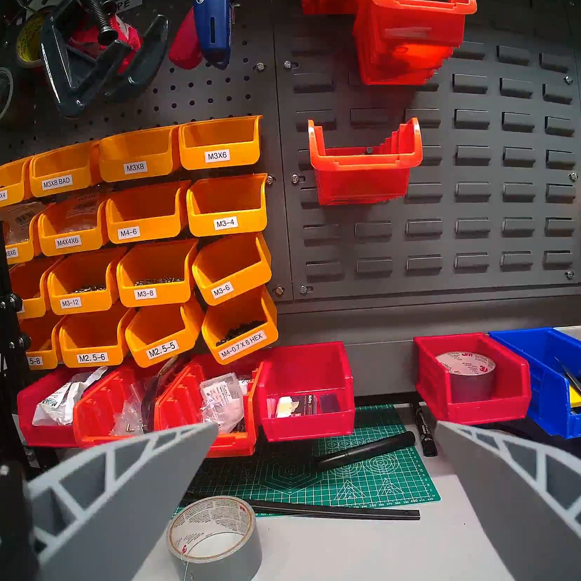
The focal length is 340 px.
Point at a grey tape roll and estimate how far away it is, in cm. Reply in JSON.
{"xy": [214, 564], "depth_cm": 27.6}
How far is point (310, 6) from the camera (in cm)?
36.4
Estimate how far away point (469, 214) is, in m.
0.474
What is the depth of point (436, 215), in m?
0.472
